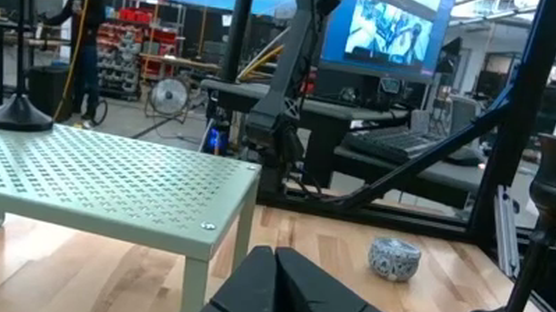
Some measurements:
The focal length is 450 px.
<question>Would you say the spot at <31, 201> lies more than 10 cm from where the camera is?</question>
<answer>yes</answer>
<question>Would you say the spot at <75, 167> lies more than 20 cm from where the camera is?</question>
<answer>yes</answer>
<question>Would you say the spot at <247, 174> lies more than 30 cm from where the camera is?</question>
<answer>yes</answer>
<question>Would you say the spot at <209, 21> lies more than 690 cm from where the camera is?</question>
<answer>no</answer>
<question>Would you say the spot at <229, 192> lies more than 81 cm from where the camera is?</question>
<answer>no</answer>
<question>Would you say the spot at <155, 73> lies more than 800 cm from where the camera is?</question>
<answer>no</answer>
